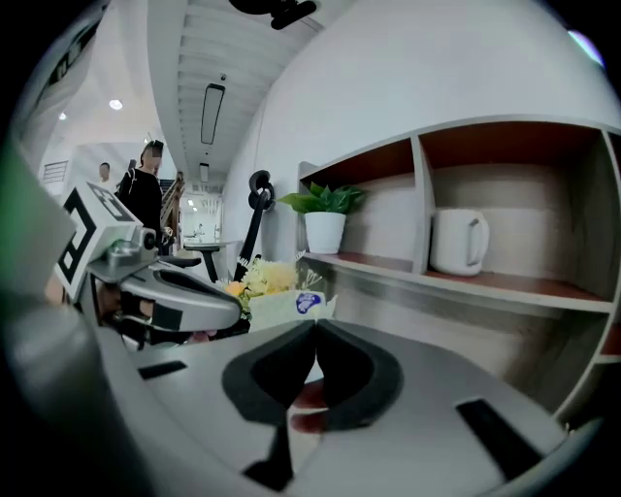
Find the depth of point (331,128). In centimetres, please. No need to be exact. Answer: 46 centimetres
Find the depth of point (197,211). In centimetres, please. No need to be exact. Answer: 425 centimetres
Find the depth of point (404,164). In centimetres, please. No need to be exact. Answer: 25 centimetres
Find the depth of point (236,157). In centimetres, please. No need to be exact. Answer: 229 centimetres
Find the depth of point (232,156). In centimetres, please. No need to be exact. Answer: 265 centimetres
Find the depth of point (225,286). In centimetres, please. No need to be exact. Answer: 25 centimetres
